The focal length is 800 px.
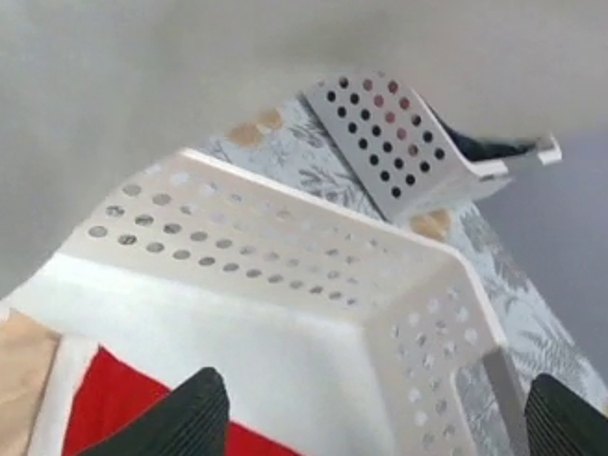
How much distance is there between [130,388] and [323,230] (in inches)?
5.06

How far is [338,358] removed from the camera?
47.7 cm

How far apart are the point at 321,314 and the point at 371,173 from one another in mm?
161

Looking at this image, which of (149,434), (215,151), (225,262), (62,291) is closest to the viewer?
(149,434)

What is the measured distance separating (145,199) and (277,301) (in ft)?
0.381

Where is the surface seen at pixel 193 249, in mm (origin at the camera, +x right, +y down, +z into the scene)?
(-54, 12, 412)

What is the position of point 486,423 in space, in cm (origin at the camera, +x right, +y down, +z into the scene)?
(10.2, 10.9, 43.0)

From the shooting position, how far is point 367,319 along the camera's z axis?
501 mm

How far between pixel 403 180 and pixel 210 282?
209 mm

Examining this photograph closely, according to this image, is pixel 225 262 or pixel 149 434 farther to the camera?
pixel 225 262

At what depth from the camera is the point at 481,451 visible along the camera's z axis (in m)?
0.423

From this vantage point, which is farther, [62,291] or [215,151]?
[215,151]

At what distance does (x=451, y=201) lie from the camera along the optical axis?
0.641m

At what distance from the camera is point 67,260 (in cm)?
39.2

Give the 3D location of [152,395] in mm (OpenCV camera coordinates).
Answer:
(-68, 77, 368)

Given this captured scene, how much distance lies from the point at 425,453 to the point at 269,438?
0.103m

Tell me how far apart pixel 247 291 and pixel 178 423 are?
332 millimetres

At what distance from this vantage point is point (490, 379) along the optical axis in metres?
0.438

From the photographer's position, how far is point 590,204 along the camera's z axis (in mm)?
756

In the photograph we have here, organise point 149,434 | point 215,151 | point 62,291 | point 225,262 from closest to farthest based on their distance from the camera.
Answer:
1. point 149,434
2. point 62,291
3. point 225,262
4. point 215,151

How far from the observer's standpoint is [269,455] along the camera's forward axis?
0.389 meters

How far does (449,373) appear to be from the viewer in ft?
1.486
